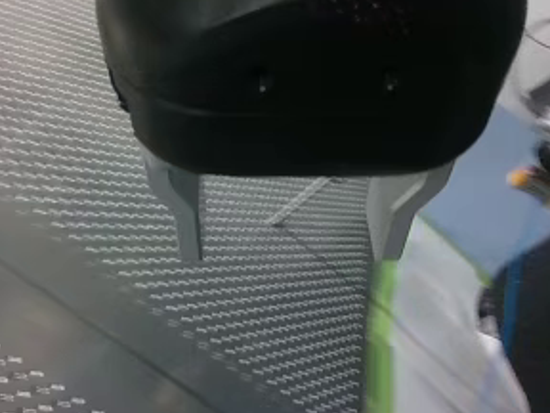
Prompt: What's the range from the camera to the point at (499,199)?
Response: 56.5 in from the camera.

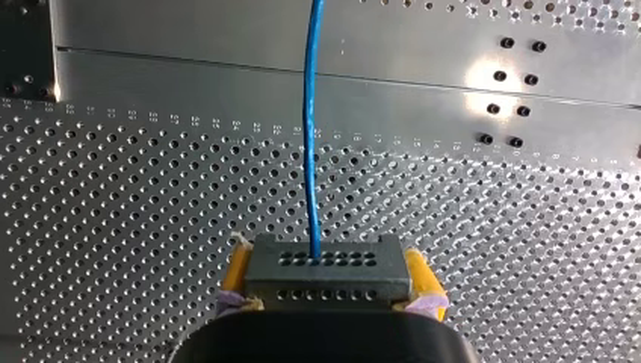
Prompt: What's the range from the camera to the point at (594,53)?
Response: 16.8 in from the camera.

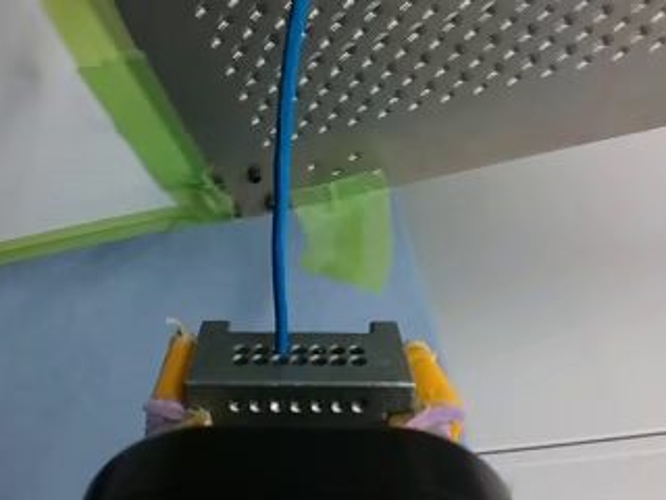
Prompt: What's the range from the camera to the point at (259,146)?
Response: 16.9 in from the camera.

